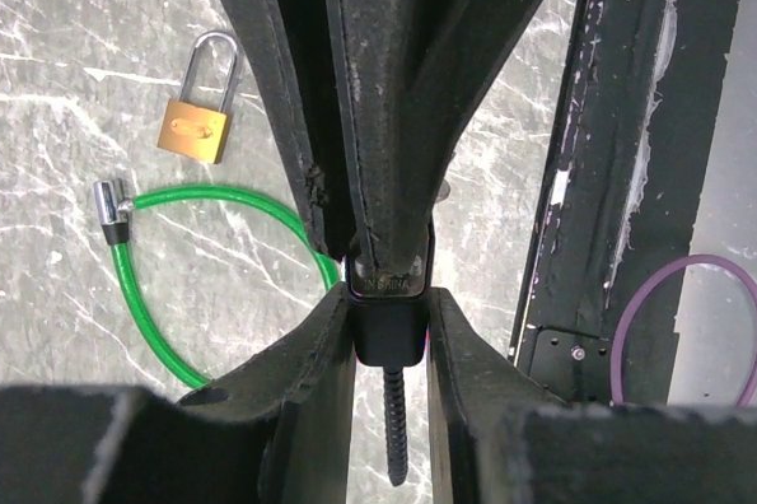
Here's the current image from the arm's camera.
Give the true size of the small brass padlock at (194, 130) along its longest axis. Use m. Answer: about 0.117 m
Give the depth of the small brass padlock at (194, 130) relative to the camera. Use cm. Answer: about 48.4 cm
